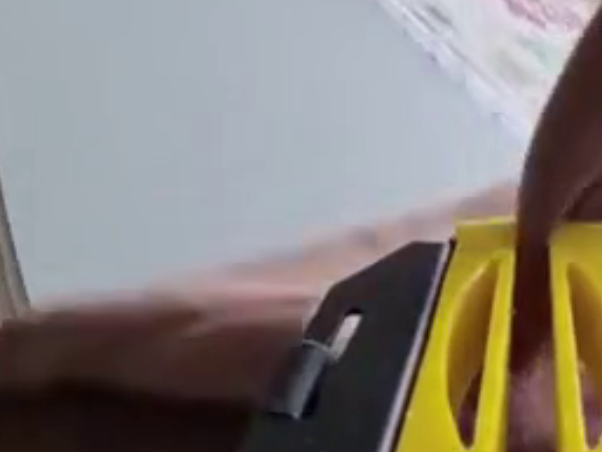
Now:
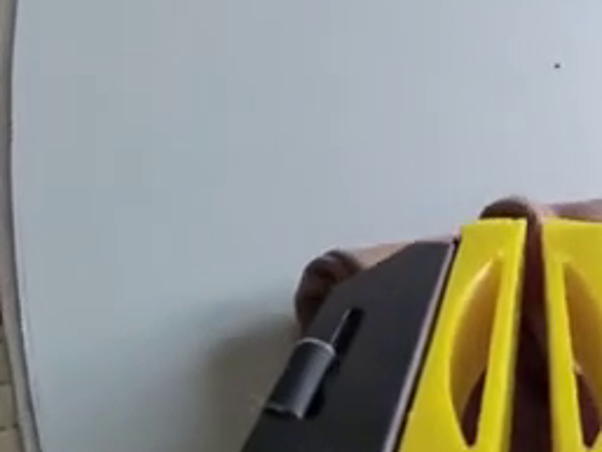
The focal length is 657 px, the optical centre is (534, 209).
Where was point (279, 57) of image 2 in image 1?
[220, 255]
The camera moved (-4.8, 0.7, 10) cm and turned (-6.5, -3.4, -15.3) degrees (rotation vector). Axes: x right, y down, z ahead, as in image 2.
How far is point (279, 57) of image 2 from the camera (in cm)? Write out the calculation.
Match in image 1: (220, 255)
Lens distortion: too large to triangulate
Depth ≈ 28.6 cm
